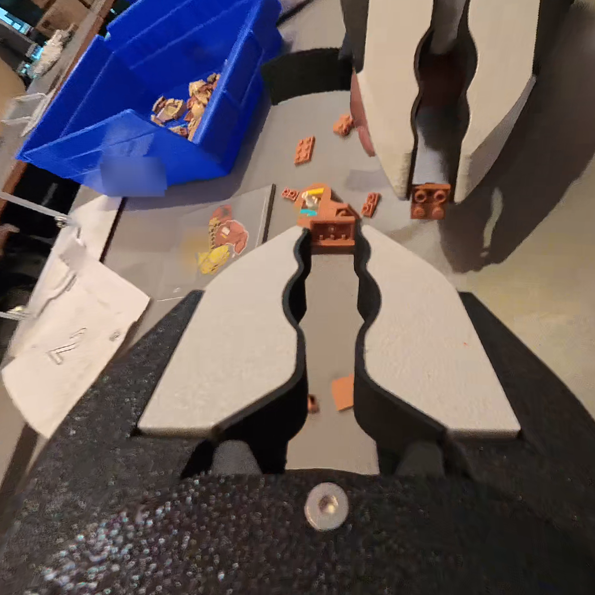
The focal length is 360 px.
What distance is the spot at (435, 144) from the camera at? 218 mm
What distance is the spot at (80, 110) from the camera at? 487 mm
What distance is the spot at (301, 173) from the camera at? 289 mm
What distance is the spot at (194, 43) from the camera at? 438 mm
What distance is the spot at (44, 372) from the camera at? 390 mm
What distance is the spot at (358, 370) from the camera at? 75 mm
is the spot at (271, 206) further away than 500 mm from cam
True or false? False
Report the point-to-point distance between the spot at (358, 370) and the spot at (44, 372). 411 mm
